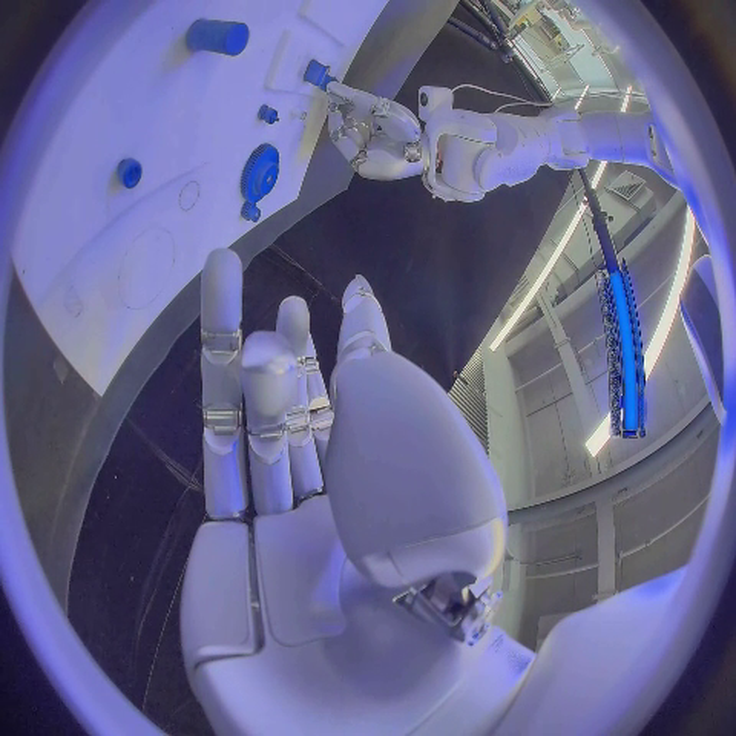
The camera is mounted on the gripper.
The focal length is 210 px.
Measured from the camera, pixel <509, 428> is 1.808 metres away.
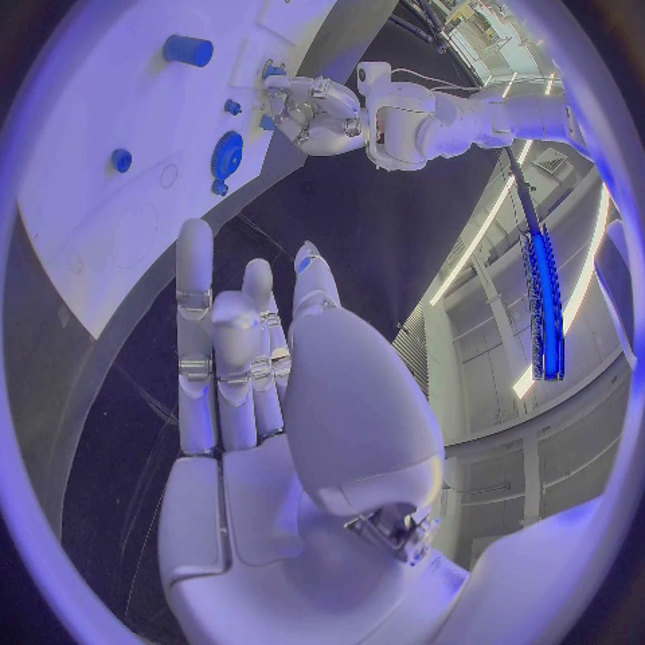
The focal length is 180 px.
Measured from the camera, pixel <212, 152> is 0.178 metres away.
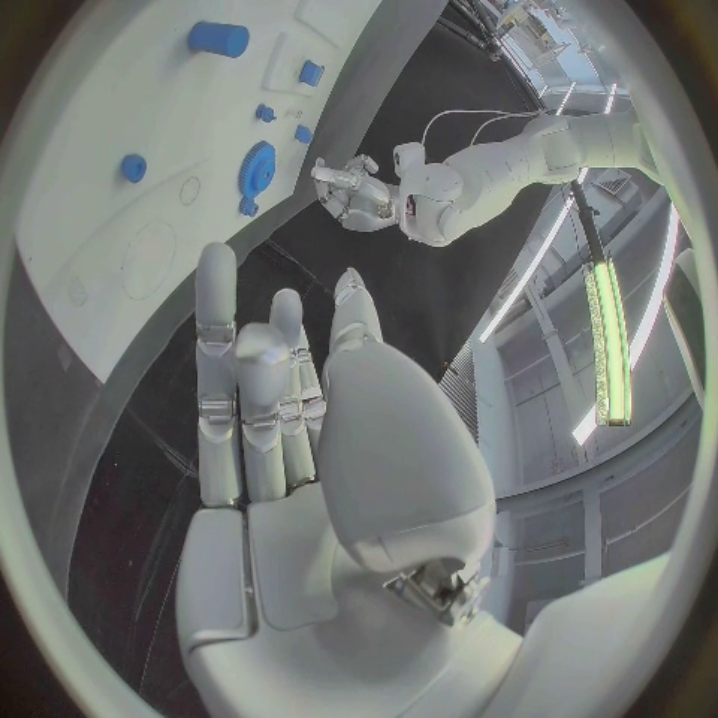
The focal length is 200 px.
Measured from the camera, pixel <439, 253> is 0.981 metres away.
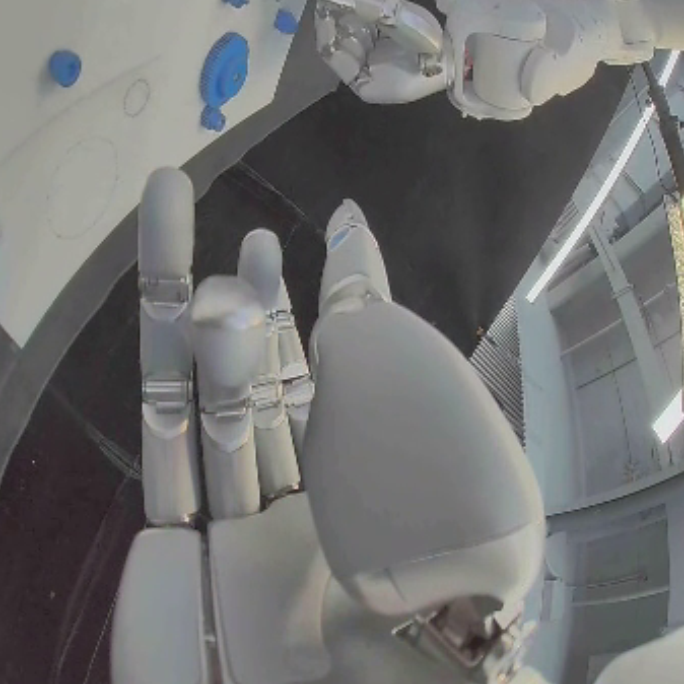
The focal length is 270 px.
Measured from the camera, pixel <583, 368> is 2.045 metres away.
